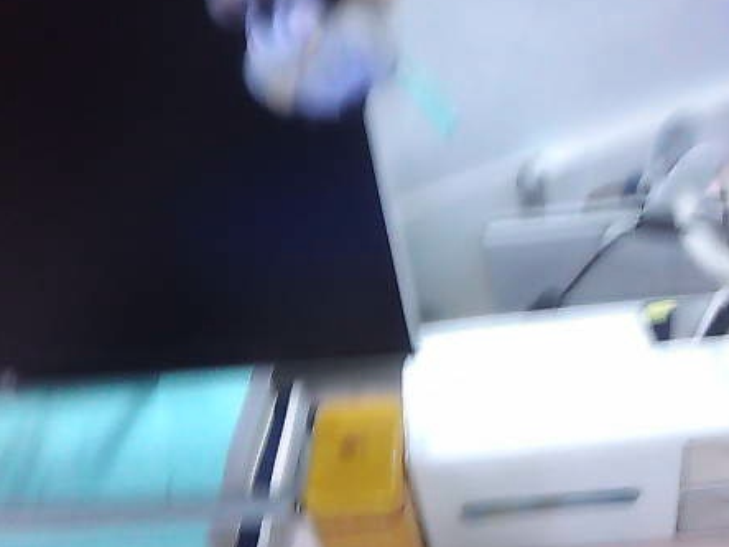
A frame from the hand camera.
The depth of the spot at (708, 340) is 516 millimeters.
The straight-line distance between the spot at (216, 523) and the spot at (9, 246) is 211 millimeters.
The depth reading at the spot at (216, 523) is 490 millimeters.
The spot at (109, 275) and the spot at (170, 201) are 65 millimeters apart.
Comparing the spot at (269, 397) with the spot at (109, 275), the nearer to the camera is the spot at (109, 275).
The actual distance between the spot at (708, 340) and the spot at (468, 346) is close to 171 millimeters.
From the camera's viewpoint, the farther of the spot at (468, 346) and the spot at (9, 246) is the spot at (468, 346).
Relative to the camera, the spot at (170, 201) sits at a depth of 399 millimeters.
